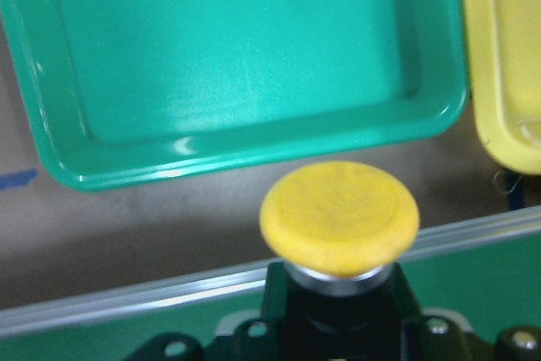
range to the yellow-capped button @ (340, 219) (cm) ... 12.9
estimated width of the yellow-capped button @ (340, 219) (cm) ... 4.5
